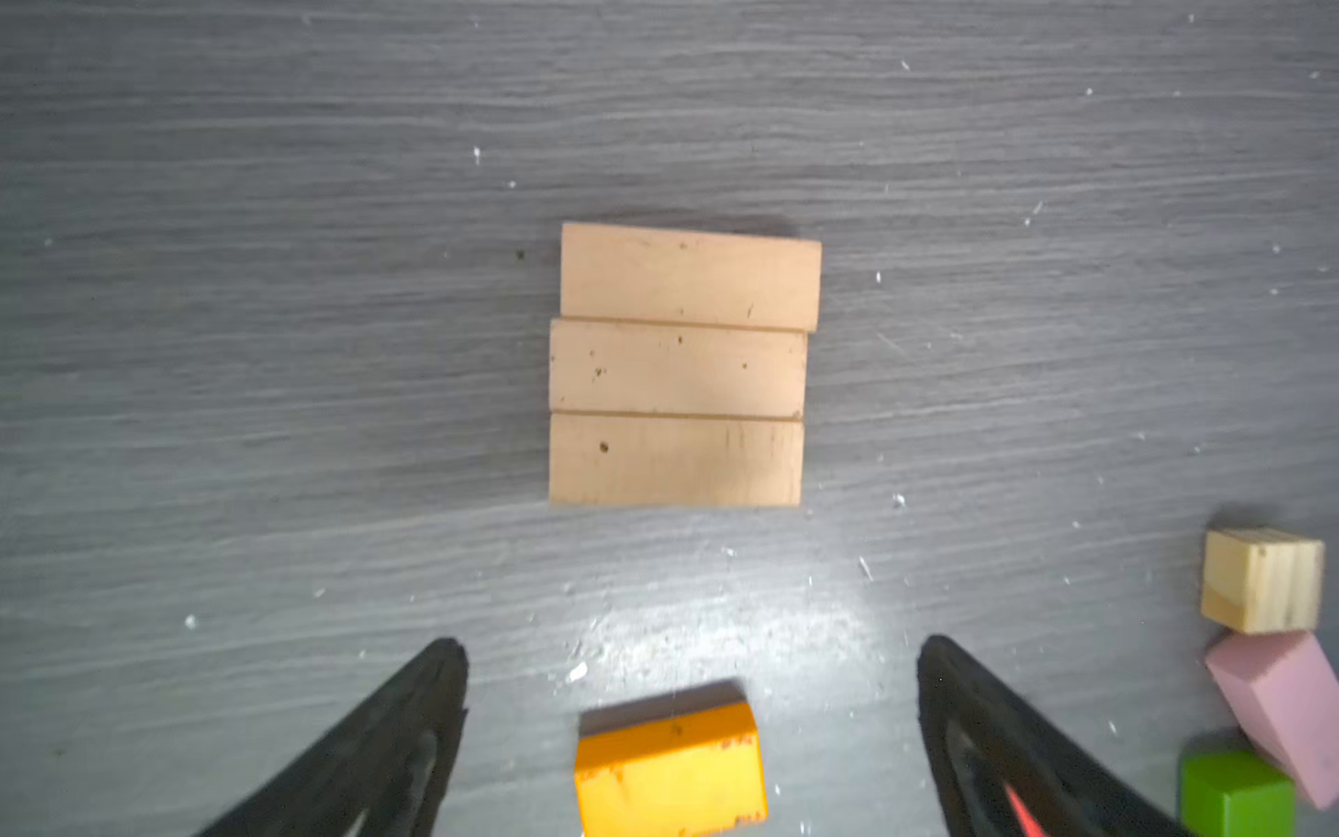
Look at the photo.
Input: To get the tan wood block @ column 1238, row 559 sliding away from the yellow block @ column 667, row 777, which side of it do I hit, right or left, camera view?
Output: left
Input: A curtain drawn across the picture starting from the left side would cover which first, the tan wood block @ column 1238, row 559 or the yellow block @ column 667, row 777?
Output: the yellow block
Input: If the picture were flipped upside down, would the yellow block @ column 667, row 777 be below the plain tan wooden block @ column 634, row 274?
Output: no
